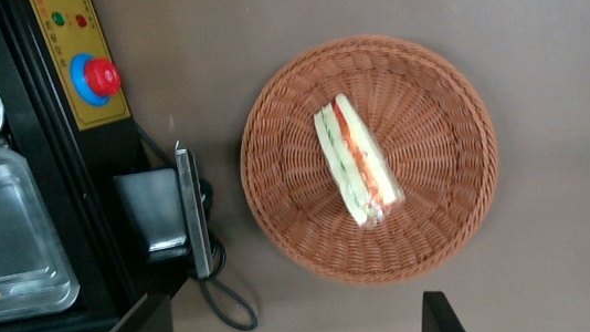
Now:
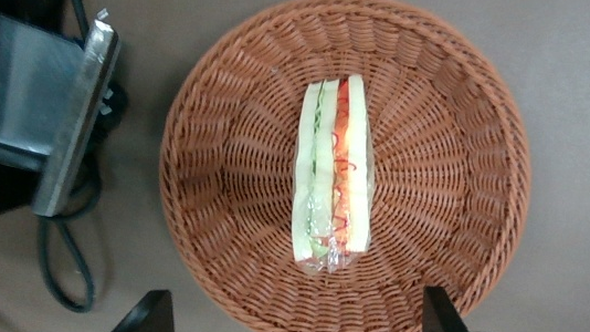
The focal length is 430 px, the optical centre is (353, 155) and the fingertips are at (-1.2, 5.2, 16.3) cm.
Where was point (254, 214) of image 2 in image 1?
[325, 212]
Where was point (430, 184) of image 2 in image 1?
[424, 136]
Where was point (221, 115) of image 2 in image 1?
[271, 163]
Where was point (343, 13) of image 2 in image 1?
[310, 64]
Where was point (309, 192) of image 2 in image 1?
[347, 182]
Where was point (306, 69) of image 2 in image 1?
[307, 106]
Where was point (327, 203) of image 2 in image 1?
[360, 183]
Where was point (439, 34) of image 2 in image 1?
[374, 45]
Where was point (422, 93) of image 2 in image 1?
[387, 80]
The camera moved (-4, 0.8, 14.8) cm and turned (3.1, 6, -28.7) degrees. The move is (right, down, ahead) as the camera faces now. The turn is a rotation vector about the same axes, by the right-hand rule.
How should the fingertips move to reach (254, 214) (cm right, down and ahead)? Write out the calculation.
Match in image 1: (325, 212)
Lens distortion: small
With the camera's turn undone = (325, 212) rotated by (-3.1, -6, 28.7) degrees = (250, 204)
Disparity in y = 204 - 214 = -10 px
Pixels from centre = 204 - 155 = 49 px
Depth = (focal length * move down - pixels from centre * move ahead) / disparity = (430 * 0.8 - 49 * 14.8) / (-10) = (344 - 725.2) / (-10) = -381.2 / (-10) = 38.1 cm
Right of the camera = (x - centre x) * depth / focal length = (254 - 353) * 38.1 / 430 = -8.8 cm
Down from the camera = (y - centre y) * depth / focal length = (214 - 155) * 38.1 / 430 = 5.2 cm
From the fingertips = (right, down, depth) - fingertips = (-8.8, 5.2, 38.1) - (-1.2, 5.2, 16.3) = (-7.6, 0.0, 21.8) cm
Would the fingertips close on that exact spot? no
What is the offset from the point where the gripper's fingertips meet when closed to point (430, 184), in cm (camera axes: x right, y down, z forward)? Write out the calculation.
Match in image 1: (424, 136)
Lens distortion: small
With the camera's turn undone = (424, 136) rotated by (-3.1, -6, 28.7) degrees = (375, 183)
Disparity in x = 375 - 430 = -55 px
Pixels from centre = 375 - 353 = 22 px
Depth = (focal length * move right - pixels from centre * move ahead) / disparity = (430 * (-4) - 22 * 14.8) / (-55) = (-1720 - 325.6) / (-55) = -2045.6 / (-55) = 37.2 cm
Right of the camera = (x - centre x) * depth / focal length = (430 - 353) * 37.2 / 430 = 6.7 cm
Down from the camera = (y - centre y) * depth / focal length = (184 - 155) * 37.2 / 430 = 2.5 cm
From the fingertips = (right, down, depth) - fingertips = (6.7, 2.5, 37.2) - (-1.2, 5.2, 16.3) = (7.9, -2.7, 20.9) cm
Would the fingertips close on that exact spot? no
